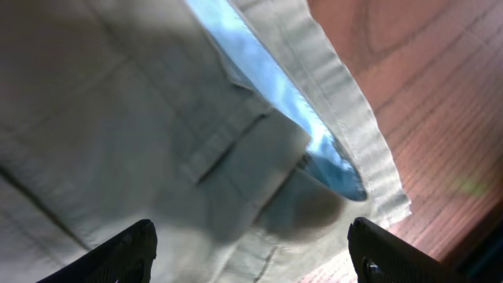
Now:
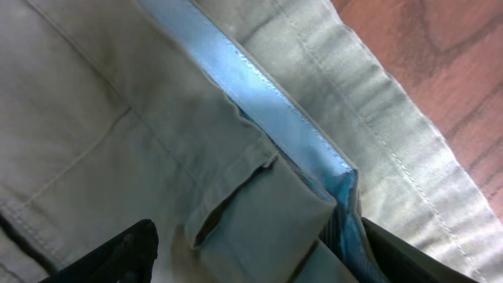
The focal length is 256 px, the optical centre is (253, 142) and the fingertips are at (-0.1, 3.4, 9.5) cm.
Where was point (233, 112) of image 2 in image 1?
[226, 73]
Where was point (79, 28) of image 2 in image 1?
out of view
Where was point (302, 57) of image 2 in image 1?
[279, 38]
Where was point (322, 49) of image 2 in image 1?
[296, 35]
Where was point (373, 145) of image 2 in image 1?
[327, 112]
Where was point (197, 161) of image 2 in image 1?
[196, 111]
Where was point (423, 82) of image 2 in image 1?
[361, 73]
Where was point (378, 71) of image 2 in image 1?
[335, 58]
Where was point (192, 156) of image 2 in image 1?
[191, 107]
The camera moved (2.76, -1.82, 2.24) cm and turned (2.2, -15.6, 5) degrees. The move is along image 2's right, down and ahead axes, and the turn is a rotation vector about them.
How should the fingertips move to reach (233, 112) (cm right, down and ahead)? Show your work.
Same point in image 1: (226, 73)
Lens distortion: small
Without the rotation = (226, 73) rotated by (-2.2, 15.6, -5) degrees = (291, 83)
Parallax in x = 291 - 233 = 58 px
Pixels from centre = 291 - 253 = 38 px
Depth = (focal length * move right - pixels from centre * move ahead) / parallax = (256 * 2.76 - 38 * 2.24) / 58 = (706.56 - 85.12) / 58 = 621.44 / 58 = 10.7 cm
Right of the camera = (x - centre x) * depth / focal length = (233 - 253) * 10.7 / 256 = -0.8 cm
Down from the camera = (y - centre y) * depth / focal length = (112 - 142) * 10.7 / 256 = -1.3 cm
Offset = (right, down, depth) - fingertips = (-0.8, -1.3, 10.7) - (-0.1, 3.4, 9.5) = (-0.7, -4.7, 1.2) cm
Is that point where the fingertips would close? no
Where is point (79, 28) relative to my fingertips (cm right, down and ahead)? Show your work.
Same point in image 1: out of view, so can't triangulate
Estimated depth ~ 11.2 cm
Right of the camera = (x - centre x) * depth / focal length = (79 - 253) * 11.2 / 256 = -7.6 cm
Down from the camera = (y - centre y) * depth / focal length = (28 - 142) * 11.2 / 256 = -5.0 cm
Offset = (right, down, depth) - fingertips = (-7.6, -5.0, 11.2) - (-0.1, 3.4, 9.5) = (-7.5, -8.4, 1.7) cm
Is that point where the fingertips would close? no
